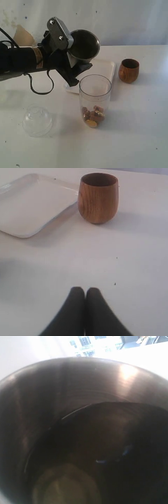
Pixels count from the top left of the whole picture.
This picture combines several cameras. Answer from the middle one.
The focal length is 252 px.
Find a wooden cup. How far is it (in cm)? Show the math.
Location: (98, 198)
Edges: (98, 172), (98, 224)
Size in the image = 224 - 172 = 52 px
True size ≈ 9.7 cm
Distance from the camera = focal length · true size / size in the image = 252 · 9.7 / 52 = 47.0 cm
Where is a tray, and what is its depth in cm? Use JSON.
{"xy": [31, 205], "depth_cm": 52.6}
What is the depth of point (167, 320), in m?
0.299
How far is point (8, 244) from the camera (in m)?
0.418
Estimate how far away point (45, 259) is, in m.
0.387
